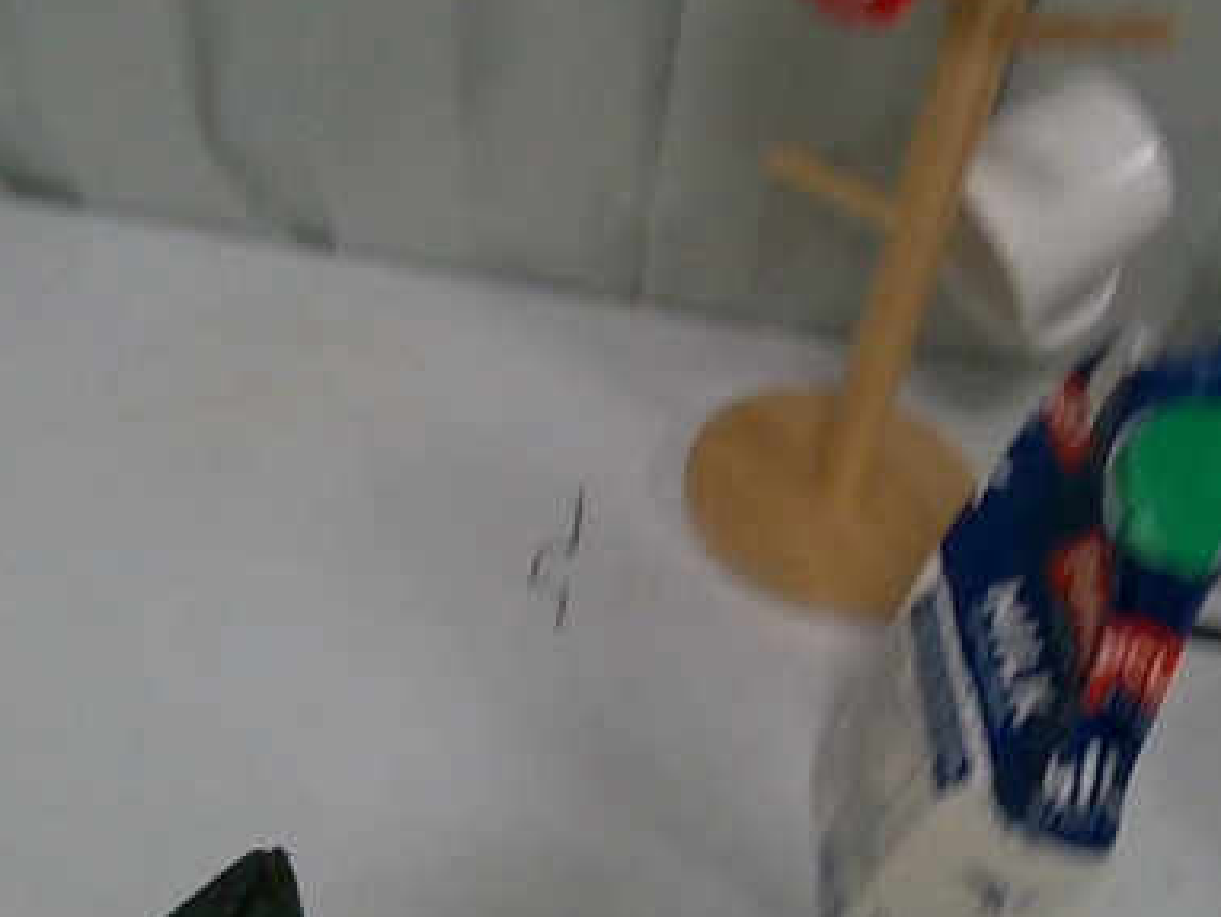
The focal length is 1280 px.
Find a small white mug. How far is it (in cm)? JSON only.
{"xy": [1069, 190], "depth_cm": 41.6}
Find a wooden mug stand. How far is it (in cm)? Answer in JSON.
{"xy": [826, 493], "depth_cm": 51.1}
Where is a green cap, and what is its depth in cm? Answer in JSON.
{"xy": [1187, 471], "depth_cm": 26.0}
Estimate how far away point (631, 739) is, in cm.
44.4
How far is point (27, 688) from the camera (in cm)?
42.8
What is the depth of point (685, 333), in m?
0.59
